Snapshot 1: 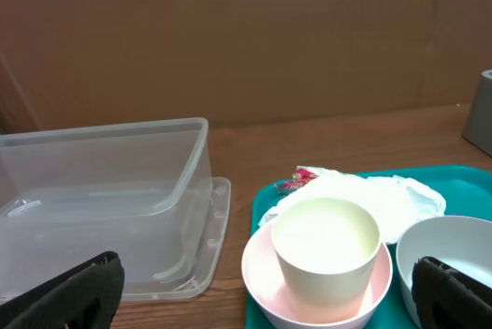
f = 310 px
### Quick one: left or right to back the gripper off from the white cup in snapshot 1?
left

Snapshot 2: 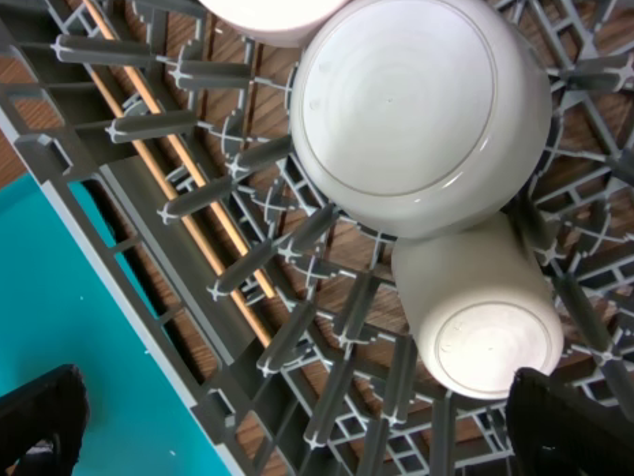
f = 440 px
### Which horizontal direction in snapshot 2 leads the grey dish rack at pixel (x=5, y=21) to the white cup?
right

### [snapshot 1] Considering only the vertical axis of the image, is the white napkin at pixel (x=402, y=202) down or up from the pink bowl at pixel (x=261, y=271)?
up

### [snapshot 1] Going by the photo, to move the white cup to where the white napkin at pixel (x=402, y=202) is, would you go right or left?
right

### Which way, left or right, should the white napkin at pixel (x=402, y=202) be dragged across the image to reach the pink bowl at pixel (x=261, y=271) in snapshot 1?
left

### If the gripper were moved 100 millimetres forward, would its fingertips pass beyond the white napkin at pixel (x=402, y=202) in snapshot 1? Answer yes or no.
no

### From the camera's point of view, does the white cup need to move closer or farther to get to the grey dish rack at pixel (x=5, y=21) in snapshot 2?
farther

